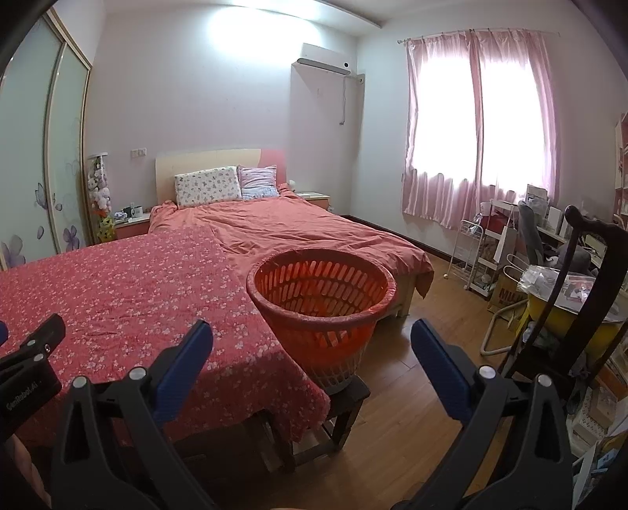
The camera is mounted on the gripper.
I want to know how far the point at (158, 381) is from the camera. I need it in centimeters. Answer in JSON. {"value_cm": 6.4}
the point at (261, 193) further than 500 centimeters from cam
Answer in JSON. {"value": false}
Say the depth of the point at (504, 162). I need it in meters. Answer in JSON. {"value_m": 1.543}
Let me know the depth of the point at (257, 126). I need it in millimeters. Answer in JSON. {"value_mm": 2472}
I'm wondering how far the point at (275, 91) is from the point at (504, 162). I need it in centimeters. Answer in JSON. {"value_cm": 260.7}
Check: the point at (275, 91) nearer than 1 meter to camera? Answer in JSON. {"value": false}
